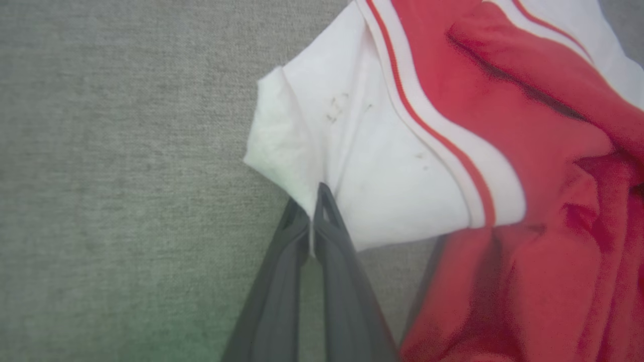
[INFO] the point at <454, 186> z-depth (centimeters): 10.2
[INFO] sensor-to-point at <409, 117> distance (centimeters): 11.2
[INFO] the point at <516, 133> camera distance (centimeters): 11.2
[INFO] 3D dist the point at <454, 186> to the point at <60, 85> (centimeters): 16.5
